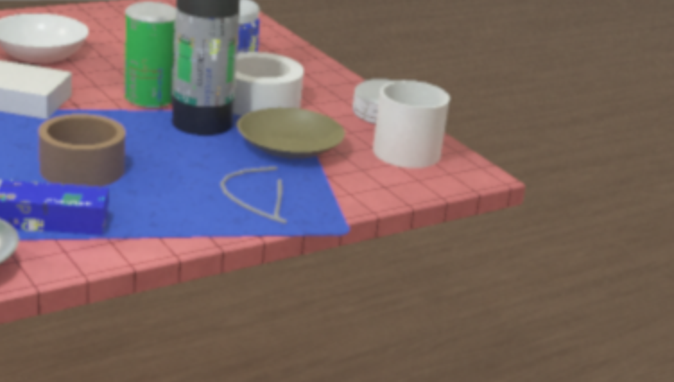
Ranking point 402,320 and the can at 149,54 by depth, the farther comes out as point 402,320.
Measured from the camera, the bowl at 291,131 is five feet away.
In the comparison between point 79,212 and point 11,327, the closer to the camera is point 79,212.
